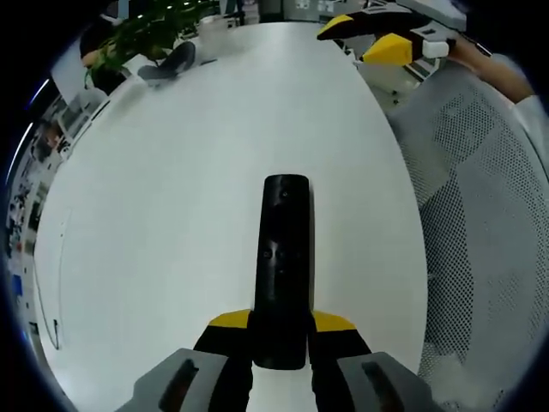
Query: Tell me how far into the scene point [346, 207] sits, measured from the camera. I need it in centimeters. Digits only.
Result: 15.4
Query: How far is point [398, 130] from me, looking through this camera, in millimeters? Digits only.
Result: 191
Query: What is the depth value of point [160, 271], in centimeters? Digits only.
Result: 13.6
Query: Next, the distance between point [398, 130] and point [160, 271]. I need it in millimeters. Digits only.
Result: 326
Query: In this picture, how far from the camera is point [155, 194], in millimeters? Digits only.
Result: 164
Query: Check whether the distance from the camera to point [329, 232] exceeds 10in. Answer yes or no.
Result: No.
